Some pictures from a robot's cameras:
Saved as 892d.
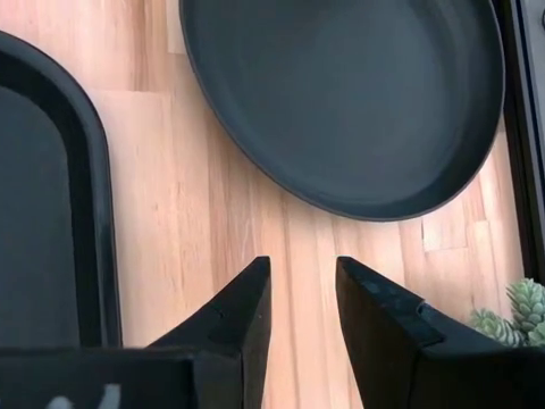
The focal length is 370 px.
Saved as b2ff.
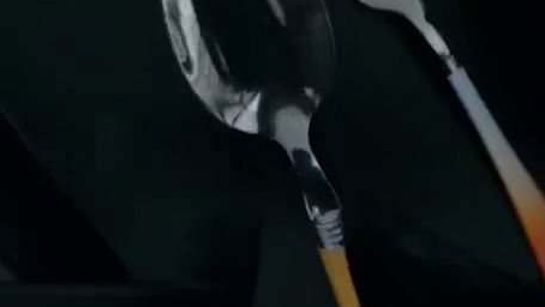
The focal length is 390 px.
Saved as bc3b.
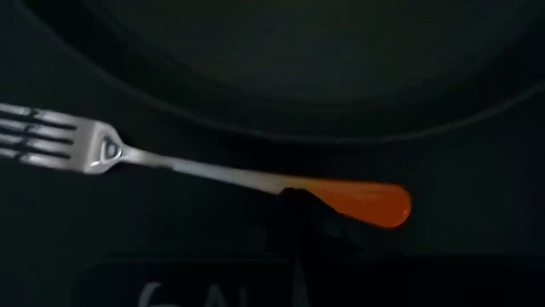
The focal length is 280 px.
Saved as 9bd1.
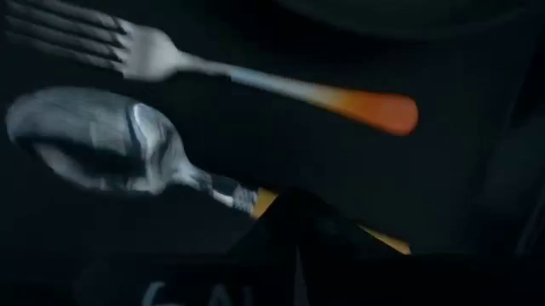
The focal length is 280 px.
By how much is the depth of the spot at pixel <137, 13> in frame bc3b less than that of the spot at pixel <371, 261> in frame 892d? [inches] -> 6.2
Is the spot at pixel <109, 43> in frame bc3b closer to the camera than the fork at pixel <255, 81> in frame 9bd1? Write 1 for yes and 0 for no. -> 1
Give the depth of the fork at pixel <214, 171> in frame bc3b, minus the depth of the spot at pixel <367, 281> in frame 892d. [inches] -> 1.1
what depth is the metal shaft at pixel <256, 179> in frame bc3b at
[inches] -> 4.5
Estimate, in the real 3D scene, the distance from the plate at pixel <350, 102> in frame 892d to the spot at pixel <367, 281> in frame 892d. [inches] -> 8.4
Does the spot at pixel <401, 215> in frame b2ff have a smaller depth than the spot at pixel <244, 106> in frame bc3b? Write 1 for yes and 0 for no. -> 0
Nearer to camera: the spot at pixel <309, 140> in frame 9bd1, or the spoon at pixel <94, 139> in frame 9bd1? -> spoon at pixel <94, 139> in frame 9bd1
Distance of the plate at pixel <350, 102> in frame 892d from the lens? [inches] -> 10.8
